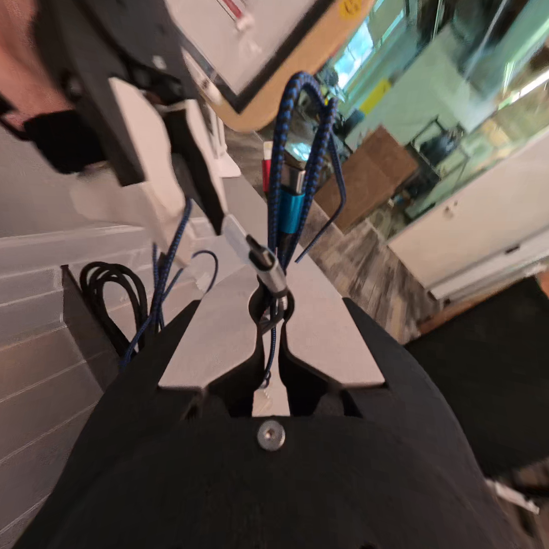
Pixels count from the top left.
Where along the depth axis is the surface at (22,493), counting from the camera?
140 mm.
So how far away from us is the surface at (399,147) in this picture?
2131 mm.
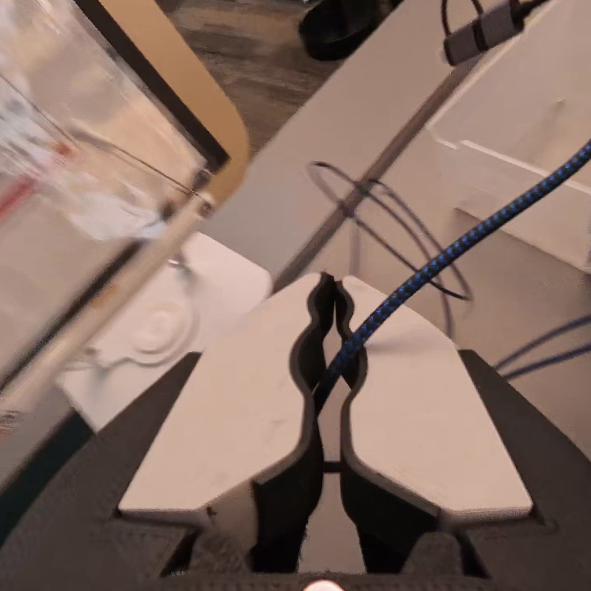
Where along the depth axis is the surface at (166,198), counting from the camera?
327 mm.
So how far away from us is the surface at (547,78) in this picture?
407 mm.
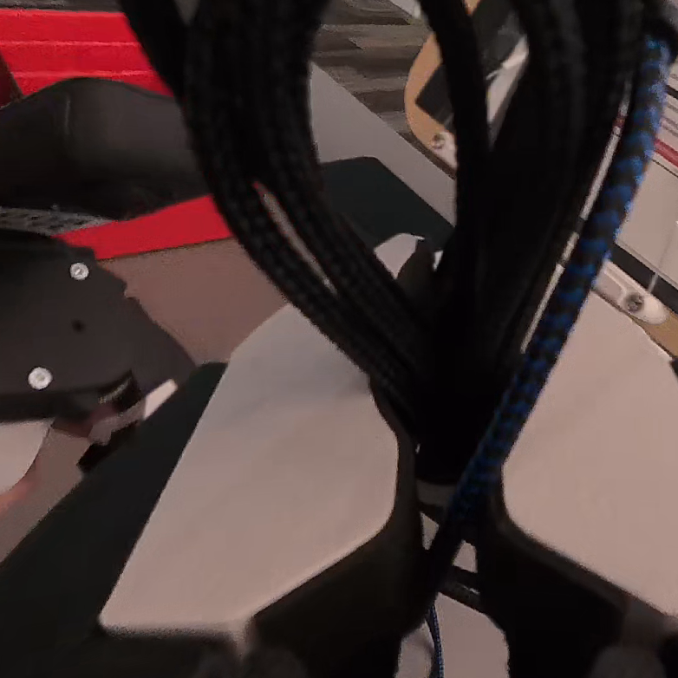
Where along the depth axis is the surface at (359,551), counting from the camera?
73 mm.
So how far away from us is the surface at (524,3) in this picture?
54 mm.
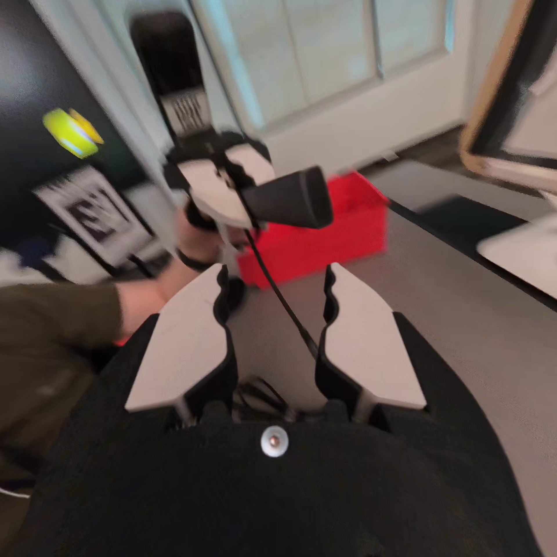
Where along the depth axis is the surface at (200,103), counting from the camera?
215 mm.
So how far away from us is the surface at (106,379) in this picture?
67 mm.
